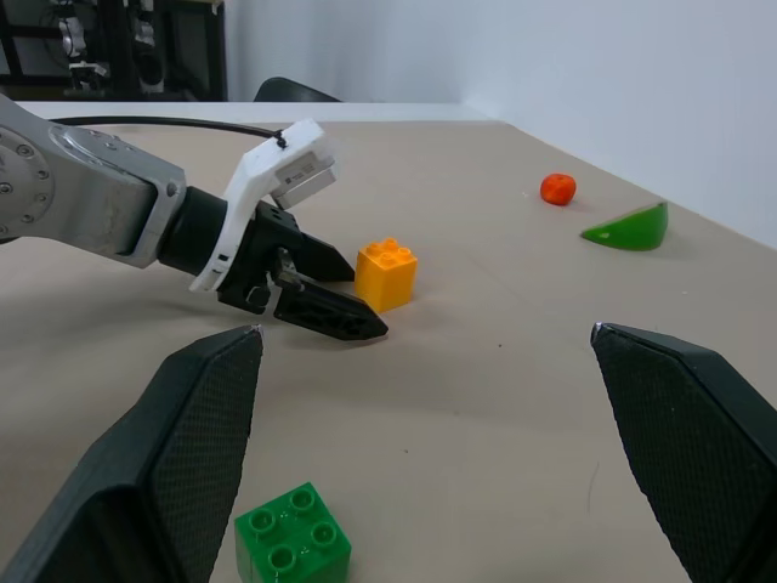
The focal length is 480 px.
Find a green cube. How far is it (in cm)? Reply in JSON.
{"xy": [289, 541], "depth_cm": 16.3}
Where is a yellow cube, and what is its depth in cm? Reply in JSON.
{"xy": [386, 266], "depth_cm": 31.8}
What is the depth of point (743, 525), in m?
0.06
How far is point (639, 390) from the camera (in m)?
0.08
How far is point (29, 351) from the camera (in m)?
0.26
